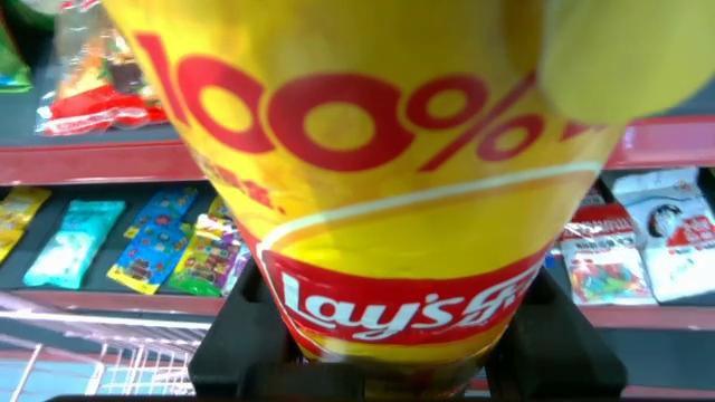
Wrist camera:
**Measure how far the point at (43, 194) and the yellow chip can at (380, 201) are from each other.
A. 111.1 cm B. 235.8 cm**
A

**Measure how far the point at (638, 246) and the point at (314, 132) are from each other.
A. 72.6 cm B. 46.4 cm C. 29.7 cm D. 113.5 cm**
A

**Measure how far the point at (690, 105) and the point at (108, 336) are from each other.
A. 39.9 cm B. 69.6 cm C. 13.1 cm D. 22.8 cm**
B

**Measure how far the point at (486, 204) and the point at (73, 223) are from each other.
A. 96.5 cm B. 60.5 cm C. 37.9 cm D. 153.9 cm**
A

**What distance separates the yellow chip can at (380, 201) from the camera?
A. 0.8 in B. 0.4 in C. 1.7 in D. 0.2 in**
C

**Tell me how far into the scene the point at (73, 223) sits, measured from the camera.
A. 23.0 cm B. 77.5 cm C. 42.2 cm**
B

